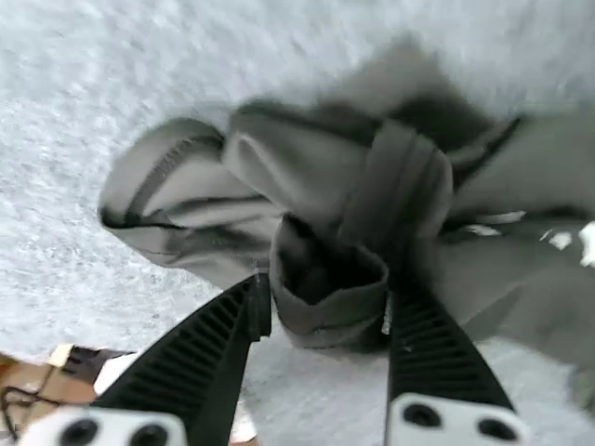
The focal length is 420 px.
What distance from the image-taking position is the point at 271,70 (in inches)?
5.60

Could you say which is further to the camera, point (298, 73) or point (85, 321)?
point (85, 321)

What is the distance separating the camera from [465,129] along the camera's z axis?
15.1 centimetres

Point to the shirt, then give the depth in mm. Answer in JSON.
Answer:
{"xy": [307, 177], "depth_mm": 133}

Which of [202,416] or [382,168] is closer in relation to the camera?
[202,416]

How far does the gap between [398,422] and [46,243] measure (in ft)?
0.611

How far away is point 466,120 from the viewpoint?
14.8 cm

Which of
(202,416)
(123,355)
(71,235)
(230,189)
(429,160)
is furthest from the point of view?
(123,355)

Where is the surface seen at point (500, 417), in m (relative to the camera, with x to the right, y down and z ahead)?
(0.037, 0.034, 0.073)

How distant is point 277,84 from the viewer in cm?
14.5

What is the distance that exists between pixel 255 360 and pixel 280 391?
0.122 feet

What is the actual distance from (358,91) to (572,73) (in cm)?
6.8

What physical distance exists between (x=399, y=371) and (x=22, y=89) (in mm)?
155

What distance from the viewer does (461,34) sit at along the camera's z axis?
131 mm

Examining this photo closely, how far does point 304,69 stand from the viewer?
141 mm

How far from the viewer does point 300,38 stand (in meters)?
0.135

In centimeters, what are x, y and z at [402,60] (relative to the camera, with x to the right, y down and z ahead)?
(3.7, -5.1, 13.7)

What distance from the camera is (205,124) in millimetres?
157
